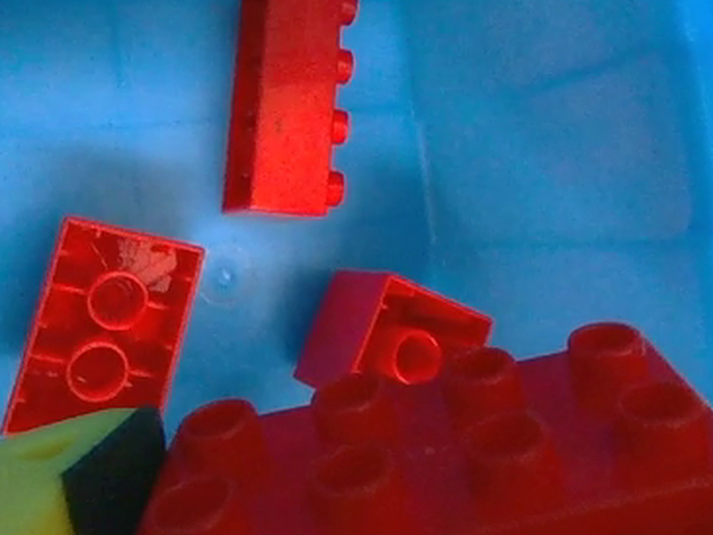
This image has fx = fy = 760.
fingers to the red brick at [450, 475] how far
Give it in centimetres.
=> about 1.3 centimetres
